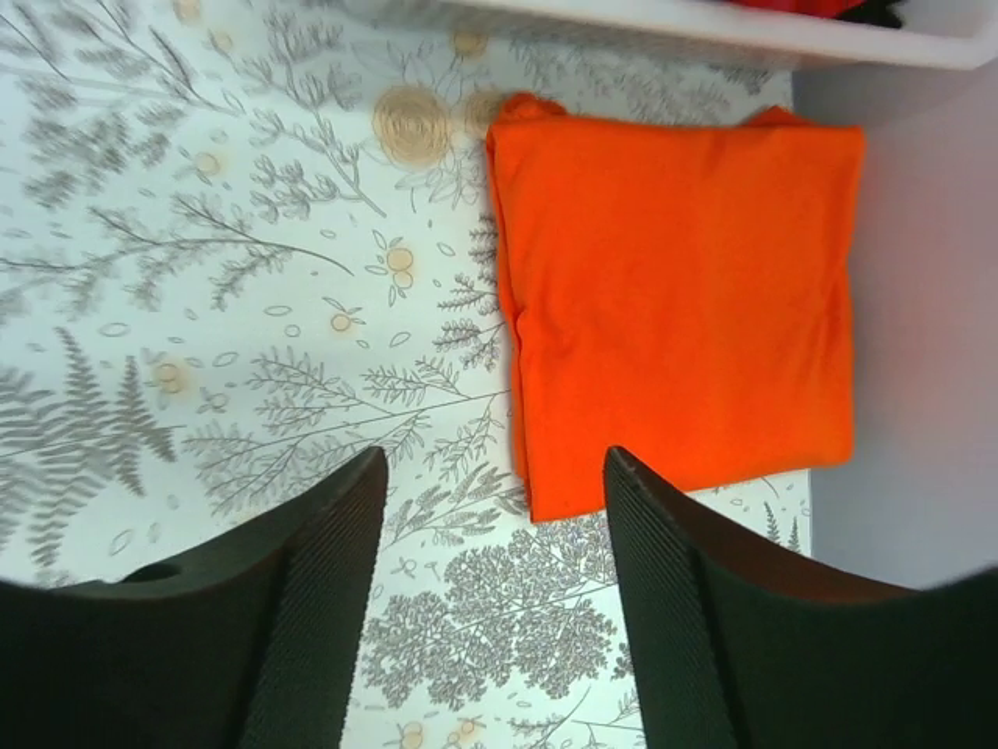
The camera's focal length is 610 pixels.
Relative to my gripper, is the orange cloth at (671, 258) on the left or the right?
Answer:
Right
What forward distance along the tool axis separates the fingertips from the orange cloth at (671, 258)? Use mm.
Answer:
Around 177 mm
